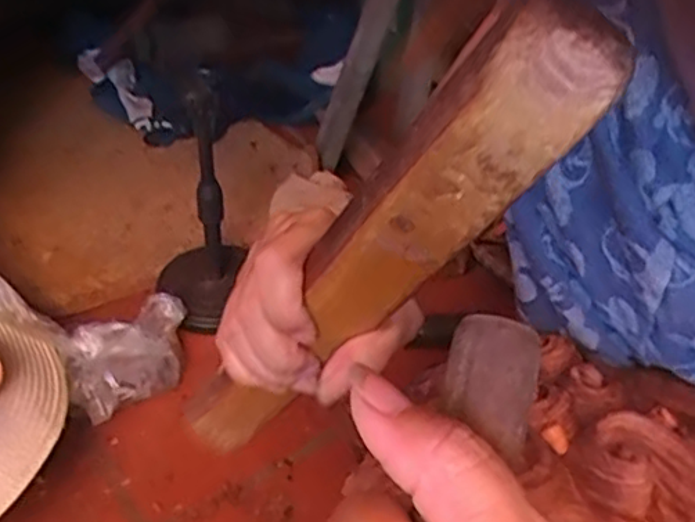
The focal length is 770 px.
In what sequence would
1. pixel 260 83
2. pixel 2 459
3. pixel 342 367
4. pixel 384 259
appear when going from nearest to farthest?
1. pixel 384 259
2. pixel 342 367
3. pixel 2 459
4. pixel 260 83

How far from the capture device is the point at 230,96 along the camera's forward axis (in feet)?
3.263

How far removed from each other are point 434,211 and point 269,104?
2.963 feet

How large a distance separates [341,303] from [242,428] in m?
0.124

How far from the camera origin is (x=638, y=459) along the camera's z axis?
0.297 m

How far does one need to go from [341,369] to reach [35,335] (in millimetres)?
355

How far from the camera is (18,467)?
491 mm

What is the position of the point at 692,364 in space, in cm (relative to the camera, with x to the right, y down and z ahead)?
(15.6, 4.7, 34.4)

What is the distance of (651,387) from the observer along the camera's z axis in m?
0.369

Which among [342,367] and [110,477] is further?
[110,477]

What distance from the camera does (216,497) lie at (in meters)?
0.559

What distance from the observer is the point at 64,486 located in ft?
1.827

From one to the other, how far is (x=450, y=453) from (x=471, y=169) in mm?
111

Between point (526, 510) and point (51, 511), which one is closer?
point (526, 510)

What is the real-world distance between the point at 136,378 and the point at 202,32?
22.28 inches

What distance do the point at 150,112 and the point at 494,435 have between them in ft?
2.781

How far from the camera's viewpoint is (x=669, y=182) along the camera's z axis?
0.276 metres

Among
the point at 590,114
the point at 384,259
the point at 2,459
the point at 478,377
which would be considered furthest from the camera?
the point at 2,459

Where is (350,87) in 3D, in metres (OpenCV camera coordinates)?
(0.004, -0.177, 0.784)

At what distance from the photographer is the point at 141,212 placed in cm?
81.3

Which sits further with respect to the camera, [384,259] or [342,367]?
[342,367]

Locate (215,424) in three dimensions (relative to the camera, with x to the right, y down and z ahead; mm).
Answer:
(-68, 84, 399)

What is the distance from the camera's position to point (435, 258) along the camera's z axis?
0.282 m
